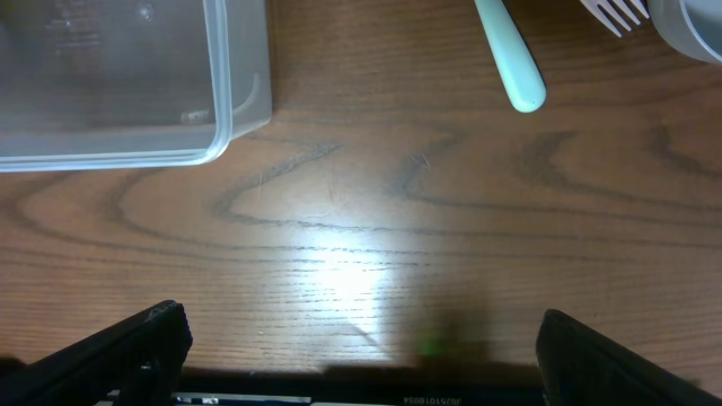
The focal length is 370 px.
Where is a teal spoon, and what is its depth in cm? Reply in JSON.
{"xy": [522, 79], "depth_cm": 23.0}
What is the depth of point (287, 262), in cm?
29.3
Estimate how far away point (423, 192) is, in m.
0.26
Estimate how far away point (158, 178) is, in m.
0.28
